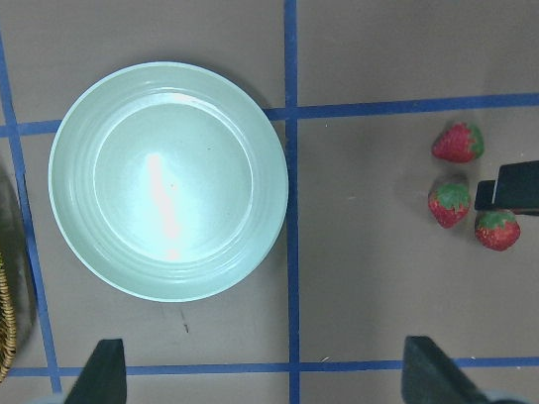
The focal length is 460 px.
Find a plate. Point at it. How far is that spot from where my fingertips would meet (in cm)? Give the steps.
Where the fingertips would meet: pixel (263, 348), depth: about 15.9 cm
Plate: pixel (167, 175), depth: about 39.1 cm
Forward = object depth - fingertip depth = 39.1 - 15.9 = 23.2 cm
Right of the fingertips: about -6.4 cm
Down from the fingertips: about -9.0 cm
Total distance = sqrt(forward^2 + right^2 + down^2) = sqrt(23.2^2 + (-6.4)^2 + (-9.0)^2) = 25.7 cm
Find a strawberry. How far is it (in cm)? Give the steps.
Location: (461, 143)
Edge pixels: (458, 123), (458, 162)
Size in pixels = 162 - 123 = 39 px
True size: about 3.1 cm
Distance from the camera = focal length * true size / size in pixels = 460 * 3.1 / 39 = 36.6 cm
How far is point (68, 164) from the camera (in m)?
0.38
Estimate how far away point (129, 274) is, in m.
0.40
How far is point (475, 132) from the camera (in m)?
0.36
